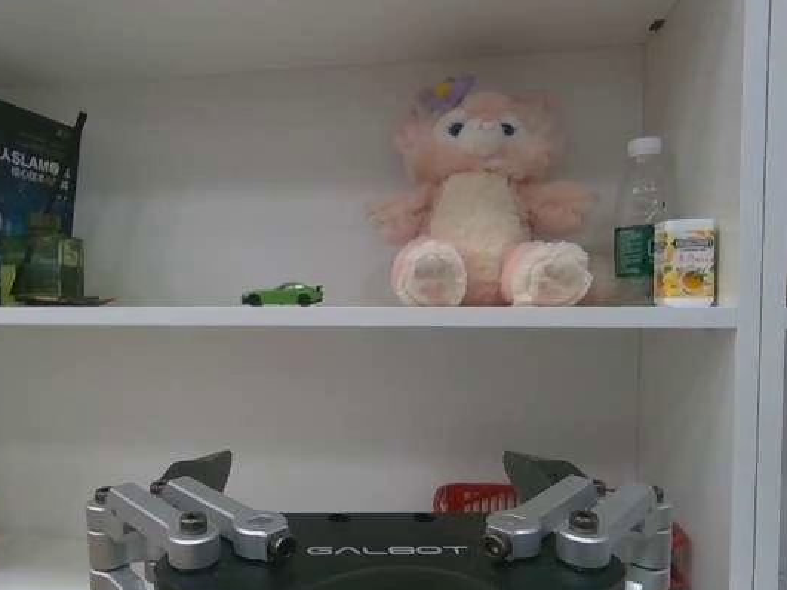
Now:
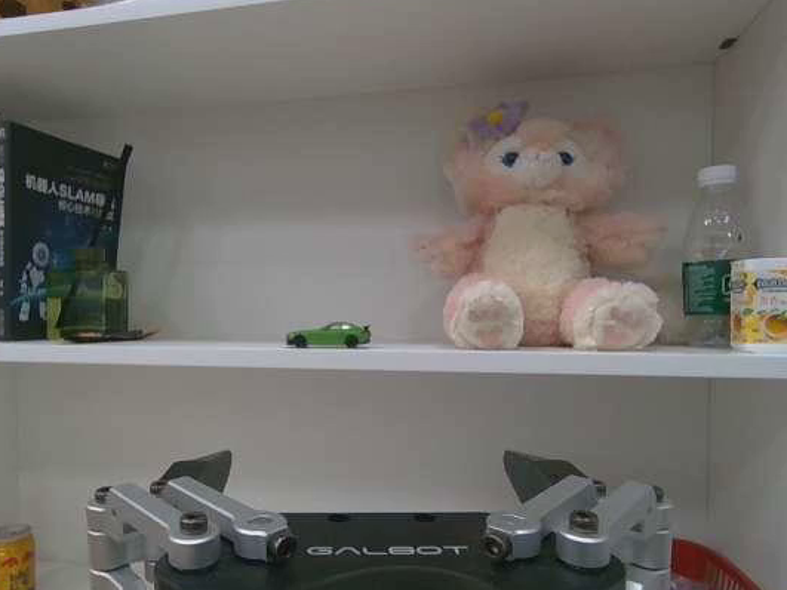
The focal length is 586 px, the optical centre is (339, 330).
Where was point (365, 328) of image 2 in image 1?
[317, 288]
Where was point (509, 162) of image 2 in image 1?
[454, 132]
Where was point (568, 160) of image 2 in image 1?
[510, 131]
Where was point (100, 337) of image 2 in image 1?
[55, 301]
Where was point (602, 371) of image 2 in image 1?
[537, 323]
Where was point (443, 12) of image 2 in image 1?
out of view
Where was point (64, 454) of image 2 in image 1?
[19, 425]
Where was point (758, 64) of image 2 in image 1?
[680, 44]
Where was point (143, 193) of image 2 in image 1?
[97, 162]
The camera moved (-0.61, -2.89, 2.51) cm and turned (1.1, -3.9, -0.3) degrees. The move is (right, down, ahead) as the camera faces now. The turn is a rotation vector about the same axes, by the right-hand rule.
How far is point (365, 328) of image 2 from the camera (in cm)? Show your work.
Match in image 1: (317, 288)
Lens distortion: small
Without the rotation = (317, 288) rotated by (-1.1, 3.9, 0.3) degrees = (357, 299)
Parallax in y = 299 − 328 = -29 px
Pixels from centre = 299 − 330 = -31 px
Depth = (focal length × move down − pixels from centre × move ahead) ÷ parallax = (586 × (-2.89) − (-31) × 2.51) ÷ (-29) = (-1693.54 − (-77.81)) ÷ (-29) = -1615.73 ÷ (-29) = 55.7 cm
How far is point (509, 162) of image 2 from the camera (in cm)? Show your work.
Match in image 1: (454, 132)
Lens distortion: small
Without the rotation = (454, 132) rotated by (-1.1, 3.9, 0.3) degrees = (496, 142)
Parallax in y = 142 − 162 = -20 px
Pixels from centre = 142 − 330 = -188 px
Depth = (focal length × move down − pixels from centre × move ahead) ÷ parallax = (586 × (-2.89) − (-188) × 2.51) ÷ (-20) = (-1693.54 − (-471.88)) ÷ (-20) = -1221.66 ÷ (-20) = 61.1 cm
